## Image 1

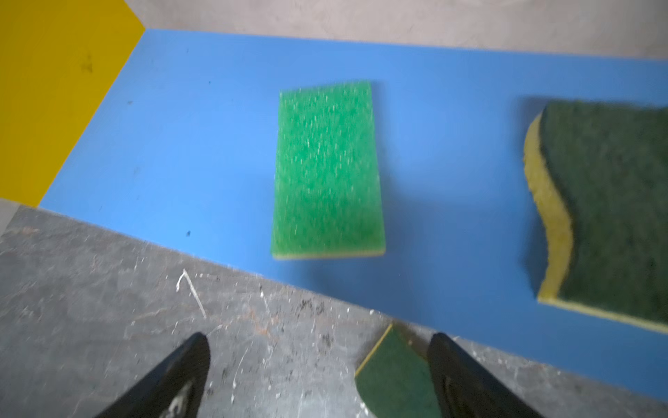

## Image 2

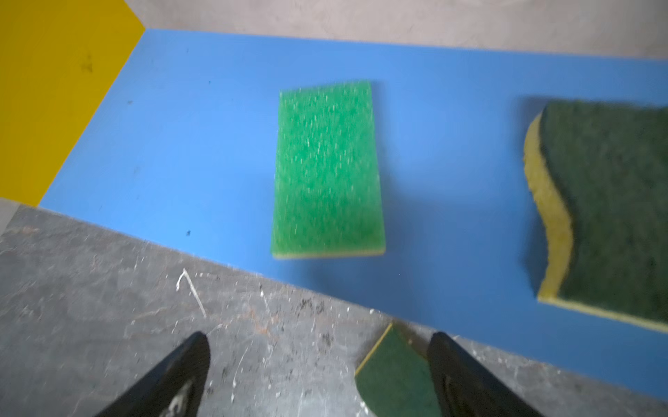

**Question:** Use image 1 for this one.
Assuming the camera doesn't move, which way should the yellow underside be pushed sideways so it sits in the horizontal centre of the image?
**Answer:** left

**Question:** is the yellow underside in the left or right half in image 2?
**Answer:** right

